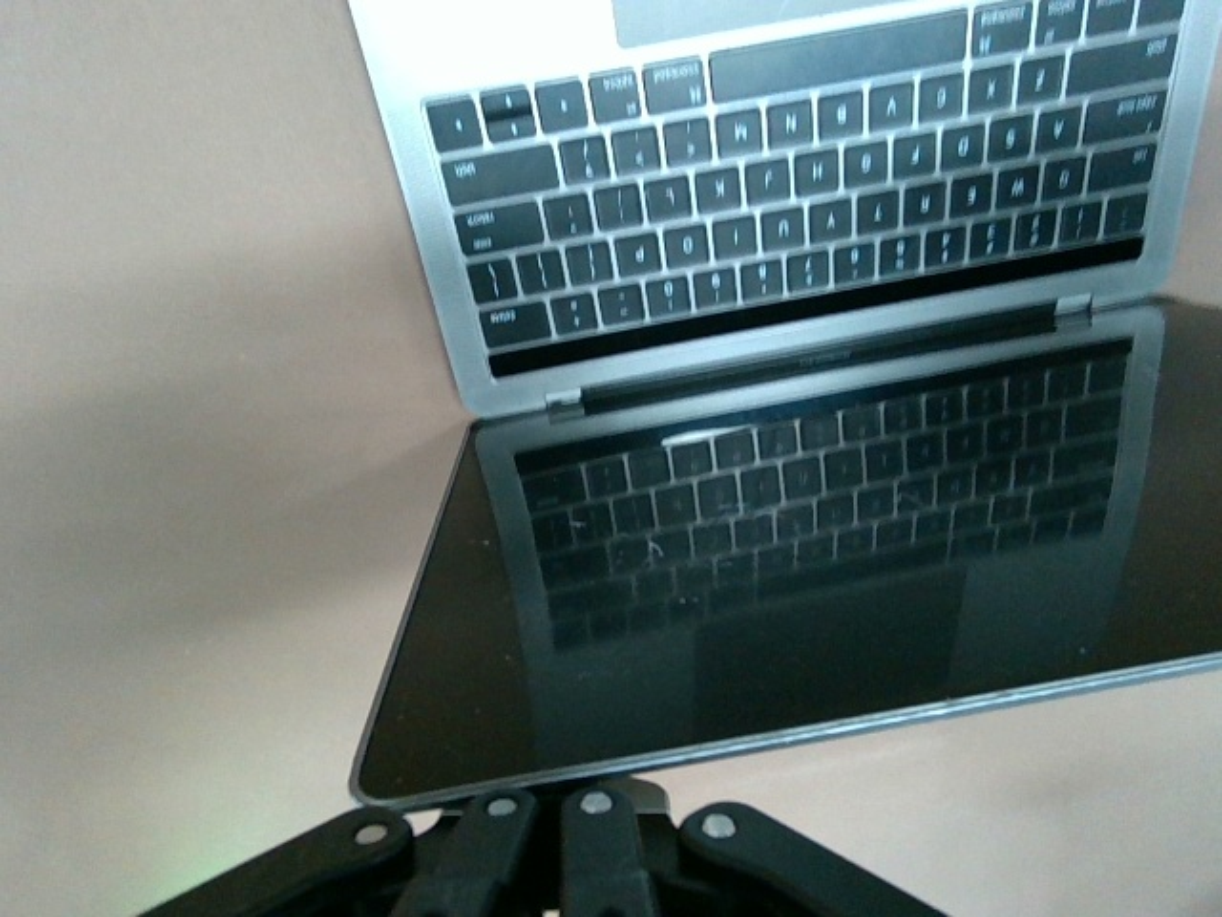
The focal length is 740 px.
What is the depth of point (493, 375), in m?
0.30
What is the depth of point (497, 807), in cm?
11.6
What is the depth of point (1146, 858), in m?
0.53
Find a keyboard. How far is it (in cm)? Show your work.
Position in the image: (646, 199)
Edges: (454, 238), (1166, 106)
Span in the image = √((1166 − 454)² + (238 − 106)²) = 724 px
True span ≈ 27.4 cm
Depth = focal length × true span / span in the image = 740 × 27.4 / 724 = 28.0 cm
